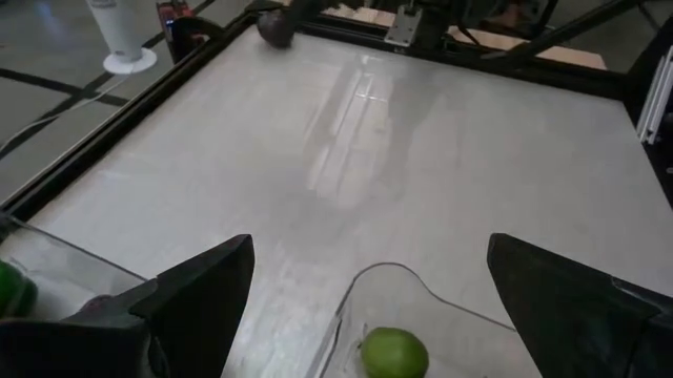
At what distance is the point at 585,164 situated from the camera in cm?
49.1

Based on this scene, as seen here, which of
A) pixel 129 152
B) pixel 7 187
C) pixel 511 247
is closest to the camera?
pixel 511 247

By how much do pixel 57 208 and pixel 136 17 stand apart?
2626 mm

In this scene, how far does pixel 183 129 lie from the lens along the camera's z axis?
0.47m

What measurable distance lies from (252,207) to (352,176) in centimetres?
13.1

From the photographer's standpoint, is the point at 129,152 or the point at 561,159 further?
the point at 561,159

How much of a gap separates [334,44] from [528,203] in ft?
1.49

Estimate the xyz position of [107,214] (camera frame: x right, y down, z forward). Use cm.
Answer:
(-25.5, 2.5, 37.1)

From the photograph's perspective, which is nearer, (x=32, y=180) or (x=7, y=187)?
(x=32, y=180)

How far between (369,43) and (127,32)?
1858 millimetres

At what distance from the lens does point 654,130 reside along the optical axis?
545 millimetres

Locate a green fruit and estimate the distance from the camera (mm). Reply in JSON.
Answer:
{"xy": [394, 352], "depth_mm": 253}

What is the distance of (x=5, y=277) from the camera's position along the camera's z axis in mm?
258

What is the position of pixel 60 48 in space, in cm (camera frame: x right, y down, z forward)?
(-173.7, -89.2, 209.4)

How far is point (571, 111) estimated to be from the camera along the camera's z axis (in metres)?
0.58

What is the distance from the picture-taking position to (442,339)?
31.4 centimetres

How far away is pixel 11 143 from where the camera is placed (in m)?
1.56

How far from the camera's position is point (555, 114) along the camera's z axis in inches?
22.30
